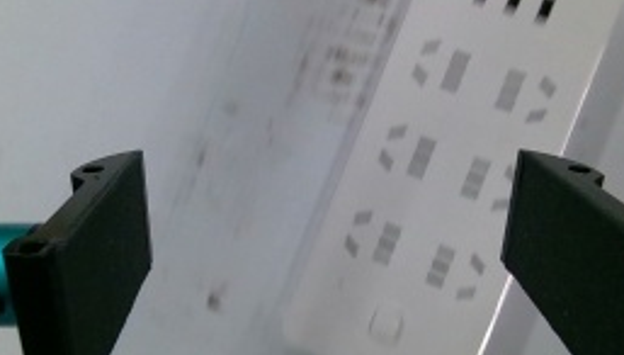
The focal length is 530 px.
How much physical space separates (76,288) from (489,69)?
0.690 feet

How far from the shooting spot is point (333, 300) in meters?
0.24

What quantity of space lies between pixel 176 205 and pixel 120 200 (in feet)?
0.62

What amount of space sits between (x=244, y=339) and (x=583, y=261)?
0.21 metres

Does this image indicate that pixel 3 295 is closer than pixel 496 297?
Yes

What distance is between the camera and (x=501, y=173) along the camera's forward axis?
237mm

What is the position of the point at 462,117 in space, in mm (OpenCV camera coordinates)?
(67, -27, 241)

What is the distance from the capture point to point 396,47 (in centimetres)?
24.7

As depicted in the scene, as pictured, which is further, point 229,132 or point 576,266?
point 229,132

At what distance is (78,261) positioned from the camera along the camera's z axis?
77 mm

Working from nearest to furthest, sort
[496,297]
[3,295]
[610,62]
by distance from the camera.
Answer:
[3,295] → [496,297] → [610,62]

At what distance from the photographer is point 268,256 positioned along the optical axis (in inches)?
10.78

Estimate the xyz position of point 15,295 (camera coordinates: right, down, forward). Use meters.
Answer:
(-0.041, 0.016, 0.071)

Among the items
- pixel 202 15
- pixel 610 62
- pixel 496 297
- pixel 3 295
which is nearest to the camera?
pixel 3 295

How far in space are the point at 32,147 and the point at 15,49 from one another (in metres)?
0.06

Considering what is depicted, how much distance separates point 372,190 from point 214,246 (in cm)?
9.2

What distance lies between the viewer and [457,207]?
9.35 inches

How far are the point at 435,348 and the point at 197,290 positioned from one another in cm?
12.3

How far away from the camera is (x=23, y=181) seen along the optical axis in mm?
293

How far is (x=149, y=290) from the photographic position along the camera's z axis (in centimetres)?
27.9

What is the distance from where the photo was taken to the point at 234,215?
0.28 metres

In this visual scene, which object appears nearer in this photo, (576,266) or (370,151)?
(576,266)

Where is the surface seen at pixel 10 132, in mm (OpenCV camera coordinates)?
(-175, -26, 296)
